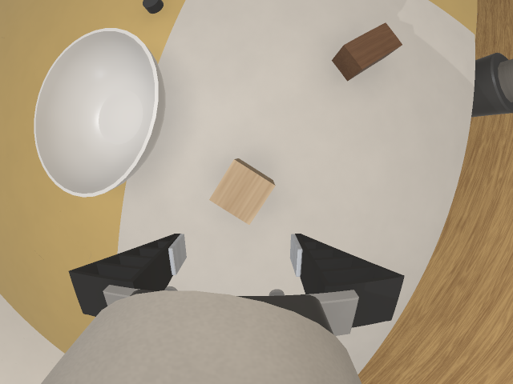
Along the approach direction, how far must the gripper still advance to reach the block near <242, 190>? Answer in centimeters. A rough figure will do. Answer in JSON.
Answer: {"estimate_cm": 5}
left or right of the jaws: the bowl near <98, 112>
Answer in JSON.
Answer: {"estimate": "left"}
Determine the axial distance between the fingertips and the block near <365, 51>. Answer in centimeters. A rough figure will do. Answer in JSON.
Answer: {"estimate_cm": 5}
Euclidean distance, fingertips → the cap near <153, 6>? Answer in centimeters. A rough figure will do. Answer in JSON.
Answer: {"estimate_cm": 25}
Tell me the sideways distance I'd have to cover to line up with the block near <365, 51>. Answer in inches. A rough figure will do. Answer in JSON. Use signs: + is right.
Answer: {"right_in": 4}
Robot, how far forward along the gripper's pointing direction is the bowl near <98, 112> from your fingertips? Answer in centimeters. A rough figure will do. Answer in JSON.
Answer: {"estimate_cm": 9}
